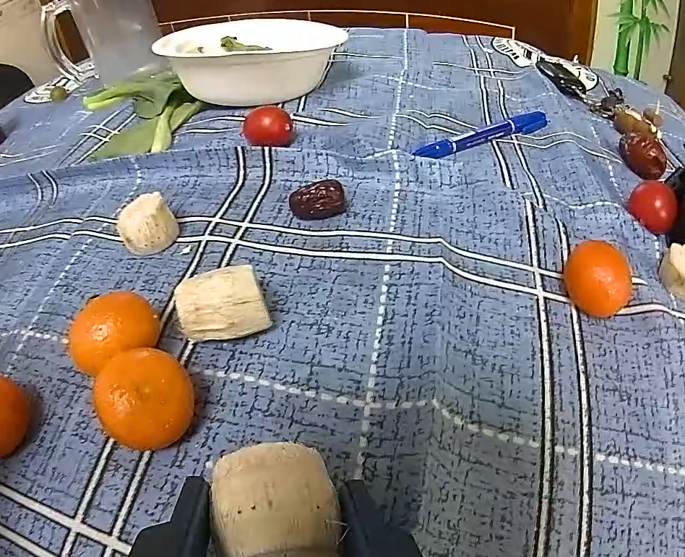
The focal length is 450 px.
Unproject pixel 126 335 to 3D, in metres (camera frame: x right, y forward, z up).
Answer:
(-0.073, 0.137, -0.017)

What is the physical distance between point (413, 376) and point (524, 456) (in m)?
0.048

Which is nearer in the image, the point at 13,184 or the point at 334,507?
the point at 334,507

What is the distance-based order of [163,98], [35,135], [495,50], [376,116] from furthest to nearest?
[495,50], [35,135], [163,98], [376,116]

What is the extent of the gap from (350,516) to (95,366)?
102 mm

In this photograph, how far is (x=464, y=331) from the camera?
0.164 m

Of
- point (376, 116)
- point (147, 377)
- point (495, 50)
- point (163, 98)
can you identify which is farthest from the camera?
point (495, 50)

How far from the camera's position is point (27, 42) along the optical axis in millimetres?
1142

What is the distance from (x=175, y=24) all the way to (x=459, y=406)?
1134 millimetres

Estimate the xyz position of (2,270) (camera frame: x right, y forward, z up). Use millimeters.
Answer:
(-199, 209, 15)

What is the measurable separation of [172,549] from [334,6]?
0.936 m

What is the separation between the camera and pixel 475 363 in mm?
154

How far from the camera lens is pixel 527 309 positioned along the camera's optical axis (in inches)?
6.82

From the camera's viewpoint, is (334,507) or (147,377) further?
(147,377)

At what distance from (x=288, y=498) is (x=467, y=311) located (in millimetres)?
108

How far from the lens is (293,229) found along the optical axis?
21.3cm

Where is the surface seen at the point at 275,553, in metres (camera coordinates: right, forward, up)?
(-0.014, 0.085, -0.061)

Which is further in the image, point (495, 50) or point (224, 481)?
point (495, 50)

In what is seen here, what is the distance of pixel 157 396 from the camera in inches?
4.78

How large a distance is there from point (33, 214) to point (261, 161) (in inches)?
6.40

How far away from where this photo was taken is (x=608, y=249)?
0.536ft

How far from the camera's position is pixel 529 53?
425mm

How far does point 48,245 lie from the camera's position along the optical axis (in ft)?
0.720
